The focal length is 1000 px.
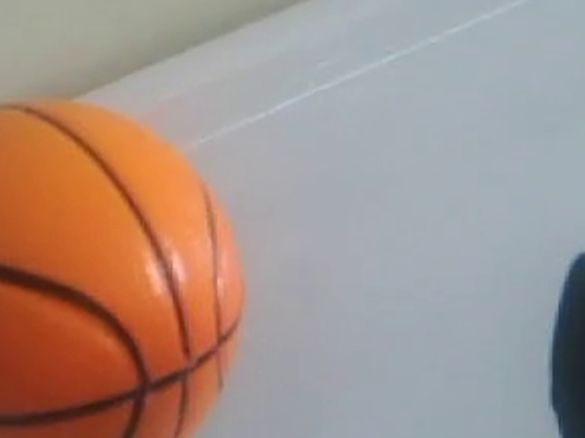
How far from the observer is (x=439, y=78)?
0.647 feet

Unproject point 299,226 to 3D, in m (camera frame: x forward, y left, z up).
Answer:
(0.190, -0.001, -0.001)

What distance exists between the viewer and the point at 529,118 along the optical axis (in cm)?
20.1

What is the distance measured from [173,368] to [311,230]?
6.5 cm

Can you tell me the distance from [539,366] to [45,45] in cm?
11.1

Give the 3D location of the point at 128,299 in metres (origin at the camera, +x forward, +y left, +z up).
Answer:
(0.125, 0.020, -0.010)

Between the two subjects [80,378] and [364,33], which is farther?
[364,33]

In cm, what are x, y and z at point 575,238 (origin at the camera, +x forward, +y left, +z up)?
(20.3, -5.4, -0.3)

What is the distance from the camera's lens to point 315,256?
19.0 cm

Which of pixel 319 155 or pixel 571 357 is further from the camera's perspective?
pixel 319 155

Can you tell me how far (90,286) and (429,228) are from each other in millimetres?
89

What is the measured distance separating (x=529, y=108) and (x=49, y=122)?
0.343 feet

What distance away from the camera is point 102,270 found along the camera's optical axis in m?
0.12

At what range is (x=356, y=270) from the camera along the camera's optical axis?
19.2 centimetres

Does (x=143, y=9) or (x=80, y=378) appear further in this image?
(x=143, y=9)

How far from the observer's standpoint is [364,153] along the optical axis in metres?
0.19

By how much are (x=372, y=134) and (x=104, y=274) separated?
0.08 m

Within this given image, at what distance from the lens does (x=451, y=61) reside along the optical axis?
0.20 metres

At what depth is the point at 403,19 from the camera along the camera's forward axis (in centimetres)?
19.6

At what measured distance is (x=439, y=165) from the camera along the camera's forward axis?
0.20 metres

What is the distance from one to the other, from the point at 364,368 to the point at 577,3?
0.276 feet
